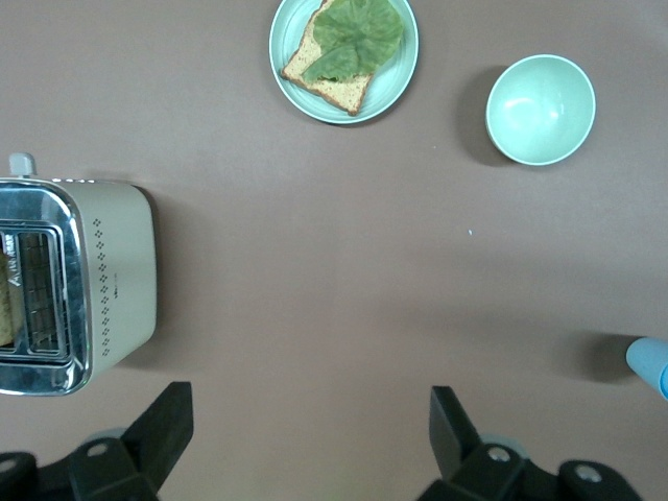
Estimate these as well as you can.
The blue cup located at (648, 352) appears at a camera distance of 55.8 cm.
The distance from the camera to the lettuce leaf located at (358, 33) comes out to 52.7 cm.
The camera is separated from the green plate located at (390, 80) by 55.3 cm.
